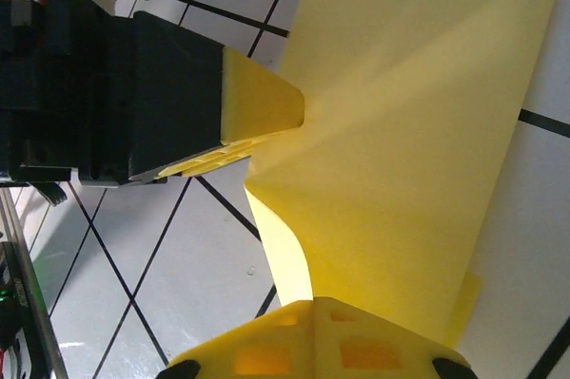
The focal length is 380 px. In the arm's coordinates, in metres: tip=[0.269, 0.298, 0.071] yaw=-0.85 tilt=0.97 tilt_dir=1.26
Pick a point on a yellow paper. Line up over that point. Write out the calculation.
Yellow paper: pixel (411, 72)
Going straight down, the gripper lands at: (408, 314)
Gap right in the image ≈ 0.014 m
Gap up in the image ≈ 0.096 m
Image right, in the arm's axes = (cos(yaw), sin(yaw)) = (cos(-0.85), sin(-0.85)) = (0.660, -0.751)
Image up, in the arm's axes = (-sin(yaw), cos(yaw)) = (0.751, 0.660)
Move = gap right × image right + gap up × image up = 0.014 × (0.660, -0.751) + 0.096 × (0.751, 0.660) = (0.081, 0.053) m
New position = tip + move = (0.269, 0.298) + (0.081, 0.053) = (0.350, 0.351) m
Distance to move = √(0.081² + 0.053²) = 0.097 m
Lined up to begin with (within 0.02 m)? 0.097 ≥ 0.02, so no
